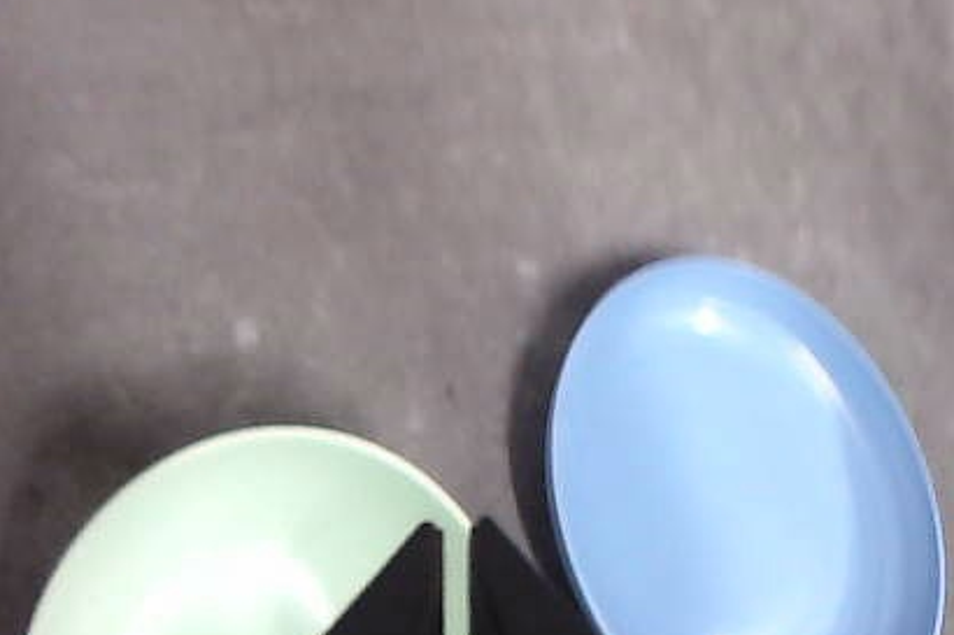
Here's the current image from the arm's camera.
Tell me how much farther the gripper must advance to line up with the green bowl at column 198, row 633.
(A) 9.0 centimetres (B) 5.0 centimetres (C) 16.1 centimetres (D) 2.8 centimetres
C
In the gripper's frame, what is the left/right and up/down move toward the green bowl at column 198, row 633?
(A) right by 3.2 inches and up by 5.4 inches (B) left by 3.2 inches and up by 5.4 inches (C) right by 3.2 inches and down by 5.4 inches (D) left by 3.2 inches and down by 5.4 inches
D
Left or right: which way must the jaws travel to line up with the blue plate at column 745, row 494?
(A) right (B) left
A
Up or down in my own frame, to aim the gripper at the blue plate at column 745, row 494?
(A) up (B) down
B
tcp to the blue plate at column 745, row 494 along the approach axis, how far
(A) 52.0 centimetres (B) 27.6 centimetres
B
